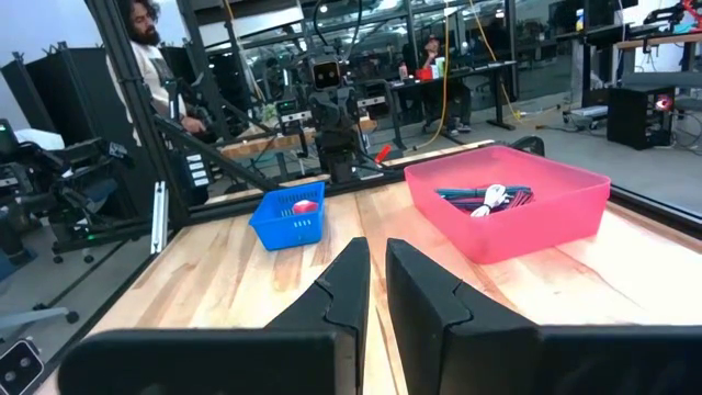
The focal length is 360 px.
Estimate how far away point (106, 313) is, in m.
0.49
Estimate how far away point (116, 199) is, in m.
3.48
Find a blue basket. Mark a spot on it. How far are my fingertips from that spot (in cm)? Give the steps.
Where the fingertips would meet: at (382, 257), depth ≈ 10.9 cm
Blue basket: at (286, 230), depth ≈ 55.2 cm
Forward = object depth - fingertip depth = 55.2 - 10.9 = 44.3 cm
Right of the fingertips ≈ -10.5 cm
Down from the fingertips ≈ 3.5 cm
Straight-line distance = √(forward² + right² + down²) = √(44.3² + (-10.5)² + 3.5²) = 45.7 cm
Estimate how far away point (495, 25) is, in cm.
436.9
